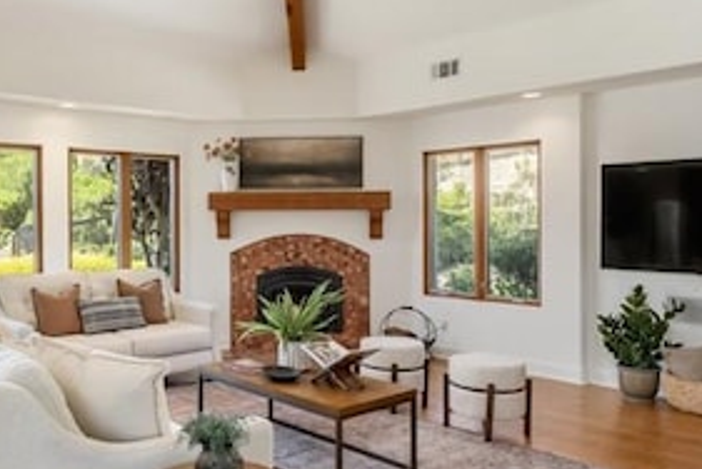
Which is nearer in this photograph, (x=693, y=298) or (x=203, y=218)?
(x=693, y=298)

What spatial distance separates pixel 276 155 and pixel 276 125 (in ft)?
1.06

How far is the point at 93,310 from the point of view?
5411mm

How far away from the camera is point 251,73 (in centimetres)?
702

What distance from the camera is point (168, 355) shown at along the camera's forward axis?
5481 mm

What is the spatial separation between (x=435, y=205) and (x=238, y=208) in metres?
2.07

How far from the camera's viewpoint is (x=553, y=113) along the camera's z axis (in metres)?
6.33

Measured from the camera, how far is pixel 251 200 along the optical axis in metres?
6.98

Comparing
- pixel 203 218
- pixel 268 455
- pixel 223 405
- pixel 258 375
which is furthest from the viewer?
pixel 203 218

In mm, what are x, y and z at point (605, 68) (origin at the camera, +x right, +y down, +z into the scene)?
(1834, -1232, 5424)

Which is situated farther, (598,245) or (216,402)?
(598,245)

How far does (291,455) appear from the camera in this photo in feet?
13.2

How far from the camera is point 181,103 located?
6.54 meters

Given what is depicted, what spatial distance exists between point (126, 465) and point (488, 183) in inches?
210

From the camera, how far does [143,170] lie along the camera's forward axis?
6.83m

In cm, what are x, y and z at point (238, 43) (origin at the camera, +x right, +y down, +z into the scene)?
(-115, -187, 661)

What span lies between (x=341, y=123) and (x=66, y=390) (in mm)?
5253

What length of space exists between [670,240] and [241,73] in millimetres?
4191

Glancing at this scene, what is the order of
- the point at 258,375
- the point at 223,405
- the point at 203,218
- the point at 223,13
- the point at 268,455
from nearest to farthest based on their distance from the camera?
the point at 268,455
the point at 258,375
the point at 223,405
the point at 223,13
the point at 203,218

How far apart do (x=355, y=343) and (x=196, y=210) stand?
7.09 feet

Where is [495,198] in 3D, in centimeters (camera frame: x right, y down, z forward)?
(133, -35, 686)

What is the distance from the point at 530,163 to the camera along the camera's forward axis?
21.6 ft

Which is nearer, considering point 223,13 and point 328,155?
point 223,13
